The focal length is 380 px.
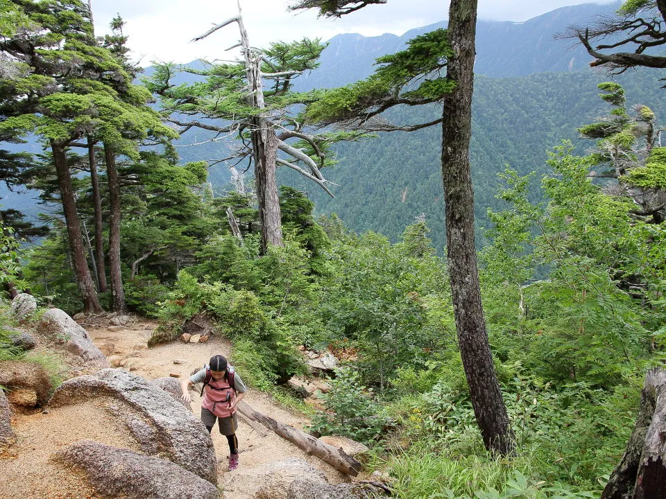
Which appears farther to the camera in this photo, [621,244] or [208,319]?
[208,319]

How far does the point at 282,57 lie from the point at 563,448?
13.8 metres

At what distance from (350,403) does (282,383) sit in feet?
10.7

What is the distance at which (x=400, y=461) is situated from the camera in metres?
3.93

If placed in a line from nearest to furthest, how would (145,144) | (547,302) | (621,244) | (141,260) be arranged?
(621,244) → (547,302) → (145,144) → (141,260)

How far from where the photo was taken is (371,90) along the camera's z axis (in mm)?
4012

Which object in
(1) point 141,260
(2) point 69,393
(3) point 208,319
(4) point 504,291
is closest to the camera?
(2) point 69,393

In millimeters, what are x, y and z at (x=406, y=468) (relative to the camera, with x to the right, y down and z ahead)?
(719, 2152, 3729)

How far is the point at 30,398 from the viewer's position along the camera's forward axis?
12.7 ft

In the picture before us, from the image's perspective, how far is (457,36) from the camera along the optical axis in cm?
399

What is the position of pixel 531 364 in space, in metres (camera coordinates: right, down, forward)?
(3.15, 1.83, 5.99)

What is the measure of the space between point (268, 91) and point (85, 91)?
18.8 ft

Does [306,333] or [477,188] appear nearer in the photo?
[306,333]

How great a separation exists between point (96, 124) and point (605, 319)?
39.0 feet

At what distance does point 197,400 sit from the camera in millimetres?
6285

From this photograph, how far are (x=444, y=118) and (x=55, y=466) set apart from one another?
463 centimetres

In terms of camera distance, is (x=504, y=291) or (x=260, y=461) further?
(x=504, y=291)

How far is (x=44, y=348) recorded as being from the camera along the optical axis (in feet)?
17.2

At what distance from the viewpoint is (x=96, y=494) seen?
8.68 feet

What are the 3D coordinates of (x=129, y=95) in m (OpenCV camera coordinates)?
(-6.71, -5.07, 12.76)

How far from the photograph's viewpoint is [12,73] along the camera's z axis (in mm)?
9434

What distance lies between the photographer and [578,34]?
5276 millimetres

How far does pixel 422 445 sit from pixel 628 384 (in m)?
2.22
